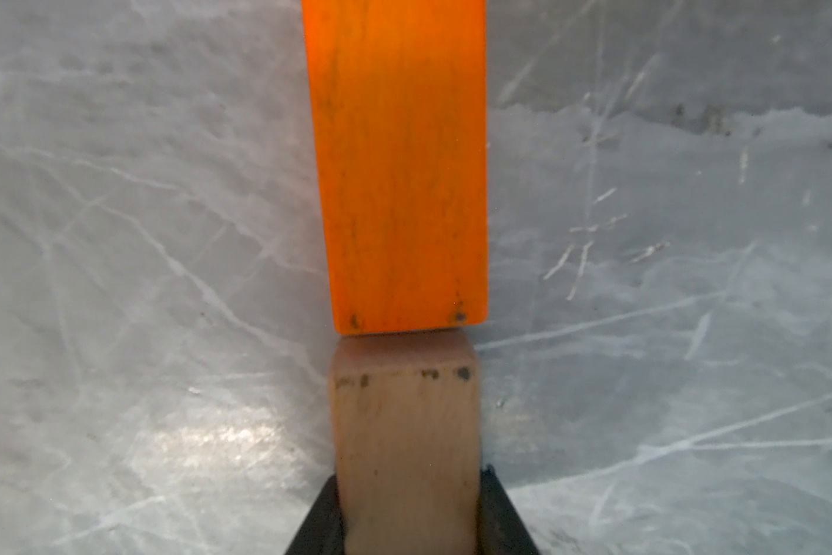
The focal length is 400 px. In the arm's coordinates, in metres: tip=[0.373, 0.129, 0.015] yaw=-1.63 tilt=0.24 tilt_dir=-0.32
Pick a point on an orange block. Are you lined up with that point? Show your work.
Orange block: pixel (398, 140)
Going straight down, the gripper lands at: (416, 495)
Gap right in the picture: about -0.004 m
Gap up in the picture: about 0.076 m
Picture right, in the arm's axes = (cos(yaw), sin(yaw)) = (cos(-1.63), sin(-1.63)) = (-0.059, -0.998)
Picture up, in the arm's axes = (-sin(yaw), cos(yaw)) = (0.998, -0.059)
Move = gap right * picture right + gap up * picture up = -0.004 * (-0.059, -0.998) + 0.076 * (0.998, -0.059) = (0.076, 0.000) m
Target = tip + move = (0.373, 0.129) + (0.076, 0.000) = (0.449, 0.129) m
Distance to move = sqrt(0.076^2 + 0.000^2) = 0.076 m
Lined up (within 0.02 m)? 0.076 >= 0.02, so no
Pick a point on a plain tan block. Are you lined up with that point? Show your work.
Plain tan block: pixel (406, 432)
Going straight down, the gripper lands at: (416, 495)
Gap right in the picture: about -0.004 m
Gap up in the picture: about 0.027 m
Picture right, in the arm's axes = (cos(yaw), sin(yaw)) = (cos(-1.63), sin(-1.63)) = (-0.059, -0.998)
Picture up, in the arm's axes = (-sin(yaw), cos(yaw)) = (0.998, -0.059)
Move = gap right * picture right + gap up * picture up = -0.004 * (-0.059, -0.998) + 0.027 * (0.998, -0.059) = (0.027, 0.002) m
Target = tip + move = (0.373, 0.129) + (0.027, 0.002) = (0.400, 0.131) m
Distance to move = sqrt(0.027^2 + 0.002^2) = 0.027 m
Lined up (within 0.02 m)? 0.027 >= 0.02, so no
